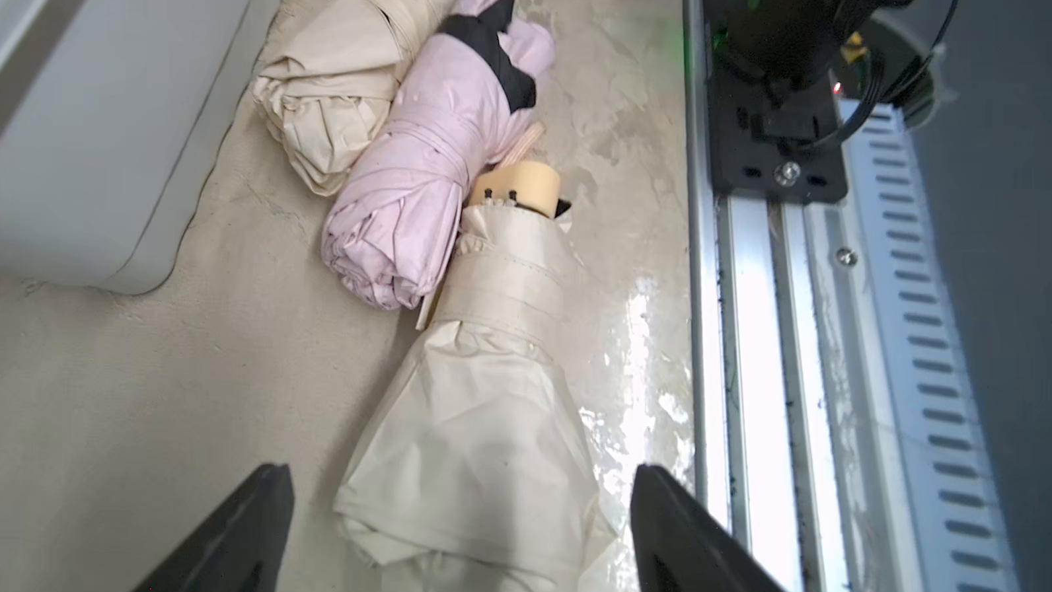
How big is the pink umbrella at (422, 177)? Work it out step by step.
Physical size ≈ 16.0 cm
Edges: (355, 294), (513, 20)
Size in the image = sqrt((513 - 355)^2 + (294 - 20)^2) = 316 px
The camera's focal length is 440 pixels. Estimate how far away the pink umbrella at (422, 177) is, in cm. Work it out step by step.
Distance from the camera = focal length * physical size / size in the image = 440 * 16.0 / 316 = 22.3 cm
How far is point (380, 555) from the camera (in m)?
0.146
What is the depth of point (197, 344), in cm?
23.2
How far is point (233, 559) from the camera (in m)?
0.067
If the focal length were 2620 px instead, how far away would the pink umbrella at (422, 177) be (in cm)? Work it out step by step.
Distance from the camera = focal length * physical size / size in the image = 2620 * 16.0 / 316 = 132.7 cm
